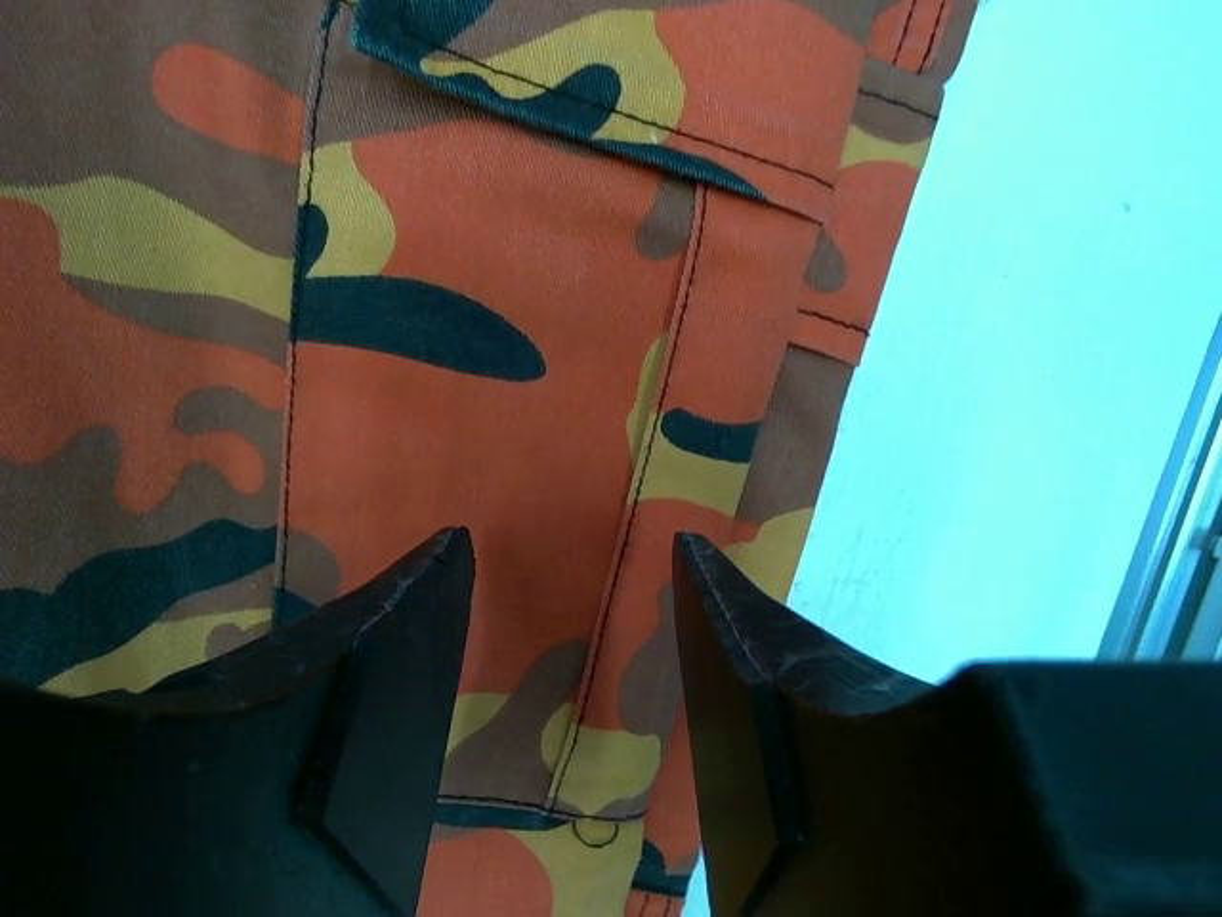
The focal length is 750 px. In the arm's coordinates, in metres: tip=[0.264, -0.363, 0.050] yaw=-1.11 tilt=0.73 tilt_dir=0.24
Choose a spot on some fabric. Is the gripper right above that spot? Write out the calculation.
Fabric: at (480, 289)
Going straight down, the gripper lands at: (555, 523)
Offset right in the picture ≈ -0.016 m
Offset up in the picture ≈ 0.051 m
Picture right, in the arm's axes = (cos(yaw), sin(yaw)) = (cos(-1.11), sin(-1.11)) = (0.445, -0.896)
Picture up, in the arm's axes = (-sin(yaw), cos(yaw)) = (0.896, 0.445)
Move = offset right * picture right + offset up * picture up = -0.016 * (0.445, -0.896) + 0.051 * (0.896, 0.445) = (0.039, 0.037) m
New position = tip + move = (0.264, -0.363) + (0.039, 0.037) = (0.303, -0.326) m
Length of the move = sqrt(0.039^2 + 0.037^2) = 0.054 m
Lined up (within 0.02 m)? 0.054 >= 0.02, so no
